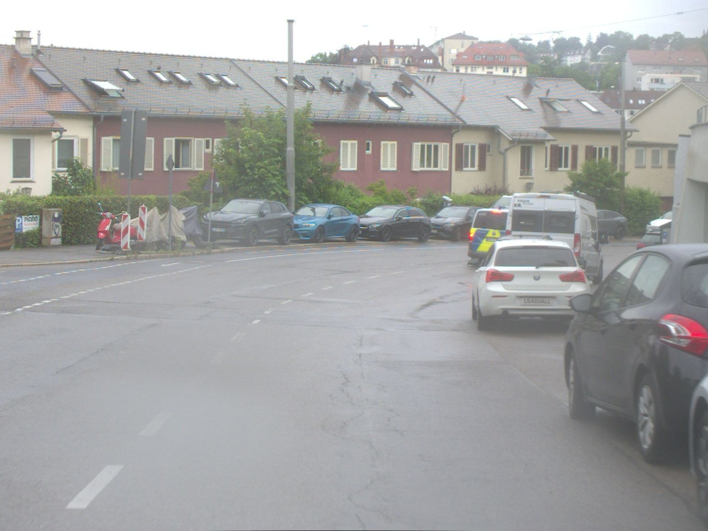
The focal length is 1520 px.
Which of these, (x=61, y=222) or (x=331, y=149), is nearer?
(x=61, y=222)

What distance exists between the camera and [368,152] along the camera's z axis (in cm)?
7530

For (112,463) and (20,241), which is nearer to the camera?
(112,463)

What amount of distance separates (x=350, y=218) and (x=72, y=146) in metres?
13.5

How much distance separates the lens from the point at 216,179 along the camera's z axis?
60.5 m

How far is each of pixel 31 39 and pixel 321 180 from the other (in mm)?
14818

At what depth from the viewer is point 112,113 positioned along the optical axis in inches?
2512

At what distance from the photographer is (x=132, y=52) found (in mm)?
70412

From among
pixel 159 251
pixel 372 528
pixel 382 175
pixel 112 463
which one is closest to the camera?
pixel 372 528

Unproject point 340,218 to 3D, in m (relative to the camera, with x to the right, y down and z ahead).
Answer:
(-0.48, -1.76, 56.80)

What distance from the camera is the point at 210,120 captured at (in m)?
68.3

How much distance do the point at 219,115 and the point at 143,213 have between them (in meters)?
25.2

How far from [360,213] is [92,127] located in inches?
516

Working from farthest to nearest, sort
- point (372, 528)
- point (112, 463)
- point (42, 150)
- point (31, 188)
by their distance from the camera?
point (42, 150)
point (31, 188)
point (112, 463)
point (372, 528)

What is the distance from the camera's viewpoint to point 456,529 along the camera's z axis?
26.0ft

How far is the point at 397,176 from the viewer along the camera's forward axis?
76.8 meters

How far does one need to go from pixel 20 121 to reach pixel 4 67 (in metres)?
4.96

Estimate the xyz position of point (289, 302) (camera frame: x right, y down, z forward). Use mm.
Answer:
(-1217, 695, 28677)

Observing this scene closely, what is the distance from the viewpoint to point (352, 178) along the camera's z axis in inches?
2447

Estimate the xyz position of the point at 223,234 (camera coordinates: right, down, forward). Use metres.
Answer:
(-4.25, -1.02, 49.30)

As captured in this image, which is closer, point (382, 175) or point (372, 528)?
point (372, 528)

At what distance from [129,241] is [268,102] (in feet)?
88.6

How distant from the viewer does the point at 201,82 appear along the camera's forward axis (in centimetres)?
6995
